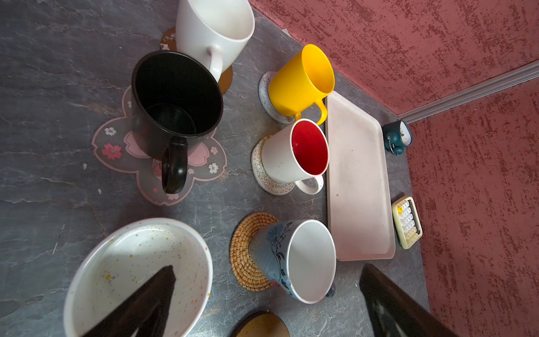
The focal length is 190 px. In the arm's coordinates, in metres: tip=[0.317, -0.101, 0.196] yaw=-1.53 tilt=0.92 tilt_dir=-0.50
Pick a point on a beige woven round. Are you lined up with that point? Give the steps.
Beige woven round: at (251, 279)
Going straight down, the gripper lands at: (209, 256)
Gap right in the image ≈ 0.099 m
Gap up in the image ≈ -0.046 m
Image right, in the arm's axes = (cos(yaw), sin(yaw)) = (cos(-1.53), sin(-1.53)) = (0.041, -0.999)
Image up, in the arm's axes = (-sin(yaw), cos(yaw)) = (0.999, 0.041)
Move = gap right * image right + gap up * image up = 0.099 * (0.041, -0.999) + (-0.046) * (0.999, 0.041) = (-0.042, -0.101) m
New position = tip + move = (0.317, -0.101) + (-0.042, -0.101) = (0.275, -0.202) m
Length of the move = sqrt((-0.042)^2 + (-0.101)^2) = 0.109 m
Lined up (within 0.02 m)? 0.109 >= 0.02, so no
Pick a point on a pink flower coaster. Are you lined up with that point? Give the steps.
Pink flower coaster: at (116, 150)
Going straight down, the gripper lands at: (209, 256)
Gap right in the image ≈ -0.086 m
Gap up in the image ≈ 0.104 m
Image right, in the arm's axes = (cos(yaw), sin(yaw)) = (cos(-1.53), sin(-1.53)) = (0.041, -0.999)
Image up, in the arm's axes = (-sin(yaw), cos(yaw)) = (0.999, 0.041)
Move = gap right * image right + gap up * image up = -0.086 * (0.041, -0.999) + 0.104 * (0.999, 0.041) = (0.100, 0.090) m
New position = tip + move = (0.317, -0.101) + (0.100, 0.090) = (0.417, -0.011) m
Length of the move = sqrt(0.100^2 + 0.090^2) = 0.135 m
Lined up (within 0.02 m)? 0.135 >= 0.02, so no
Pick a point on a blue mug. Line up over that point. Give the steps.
Blue mug: at (302, 266)
Going straight down, the gripper lands at: (209, 256)
Gap right in the image ≈ 0.146 m
Gap up in the image ≈ -0.027 m
Image right, in the arm's axes = (cos(yaw), sin(yaw)) = (cos(-1.53), sin(-1.53)) = (0.041, -0.999)
Image up, in the arm's axes = (-sin(yaw), cos(yaw)) = (0.999, 0.041)
Move = gap right * image right + gap up * image up = 0.146 * (0.041, -0.999) + (-0.027) * (0.999, 0.041) = (-0.021, -0.147) m
New position = tip + move = (0.317, -0.101) + (-0.021, -0.147) = (0.296, -0.248) m
Length of the move = sqrt((-0.021)^2 + (-0.147)^2) = 0.148 m
Already lined up (within 0.02 m)? 0.148 >= 0.02, so no
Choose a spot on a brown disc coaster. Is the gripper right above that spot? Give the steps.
Brown disc coaster: at (169, 36)
Going straight down, the gripper lands at: (209, 256)
Gap right in the image ≈ -0.054 m
Gap up in the image ≈ 0.270 m
Image right, in the arm's axes = (cos(yaw), sin(yaw)) = (cos(-1.53), sin(-1.53)) = (0.041, -0.999)
Image up, in the arm's axes = (-sin(yaw), cos(yaw)) = (0.999, 0.041)
Move = gap right * image right + gap up * image up = -0.054 * (0.041, -0.999) + 0.270 * (0.999, 0.041) = (0.268, 0.065) m
New position = tip + move = (0.317, -0.101) + (0.268, 0.065) = (0.585, -0.036) m
Length of the move = sqrt(0.268^2 + 0.065^2) = 0.276 m
Lined up (within 0.02 m)? 0.276 >= 0.02, so no
